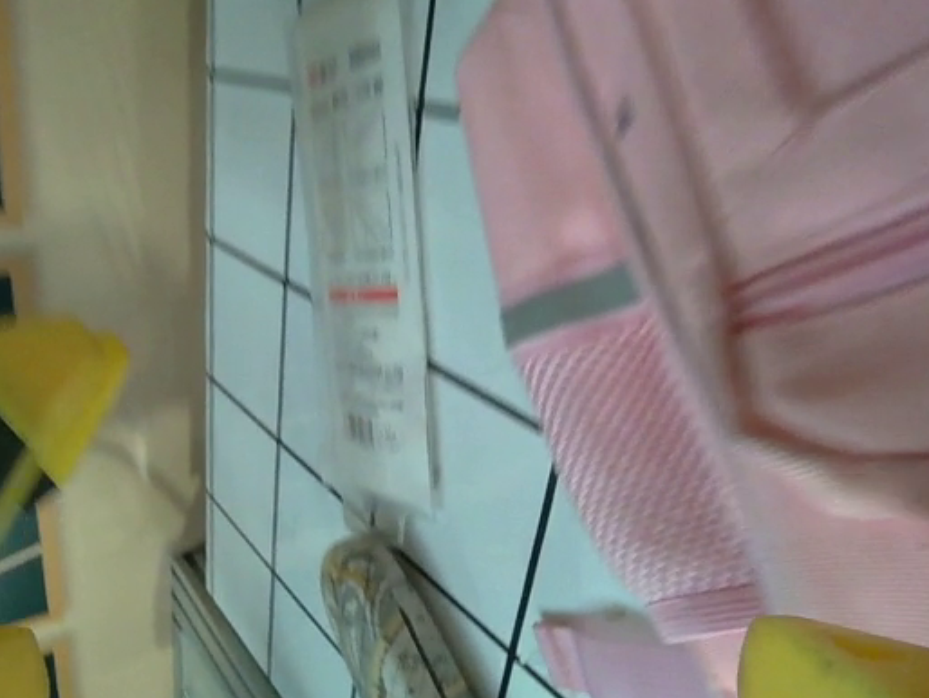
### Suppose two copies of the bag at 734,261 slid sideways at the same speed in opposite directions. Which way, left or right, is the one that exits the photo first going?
Right

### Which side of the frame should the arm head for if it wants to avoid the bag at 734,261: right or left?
Left

